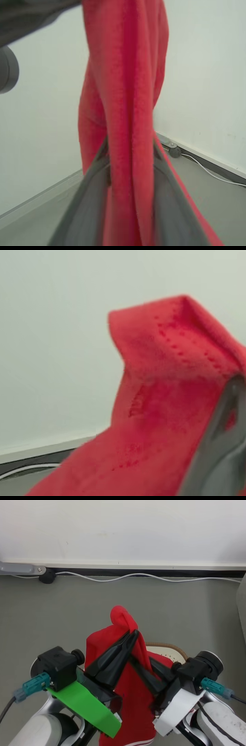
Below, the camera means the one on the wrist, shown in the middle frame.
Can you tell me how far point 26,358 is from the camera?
0.650m

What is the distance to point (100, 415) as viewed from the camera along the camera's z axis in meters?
0.765

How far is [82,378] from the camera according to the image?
706mm

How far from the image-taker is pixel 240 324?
2.452 feet

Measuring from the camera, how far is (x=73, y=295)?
0.617 meters

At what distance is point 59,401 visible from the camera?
2.354 feet

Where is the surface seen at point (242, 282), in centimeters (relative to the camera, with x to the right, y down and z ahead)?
(23.1, -18.4, 69.8)

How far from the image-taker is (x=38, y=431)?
2.415 feet

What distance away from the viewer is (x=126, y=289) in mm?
638

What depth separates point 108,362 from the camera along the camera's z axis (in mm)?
706
